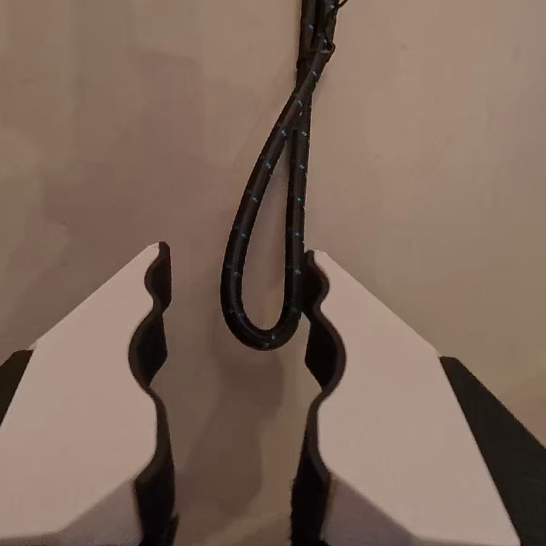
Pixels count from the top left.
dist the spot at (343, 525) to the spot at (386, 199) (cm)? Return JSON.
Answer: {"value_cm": 14.1}
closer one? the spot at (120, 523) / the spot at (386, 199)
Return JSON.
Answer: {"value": "spot at (120, 523)"}
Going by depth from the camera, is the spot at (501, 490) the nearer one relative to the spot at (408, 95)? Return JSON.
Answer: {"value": true}
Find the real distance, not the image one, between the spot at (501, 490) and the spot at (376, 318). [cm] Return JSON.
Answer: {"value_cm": 4.2}
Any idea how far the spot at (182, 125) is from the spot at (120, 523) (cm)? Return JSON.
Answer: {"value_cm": 16.1}
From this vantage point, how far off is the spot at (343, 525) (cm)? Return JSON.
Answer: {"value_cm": 7.0}
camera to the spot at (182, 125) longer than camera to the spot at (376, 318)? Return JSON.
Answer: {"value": true}
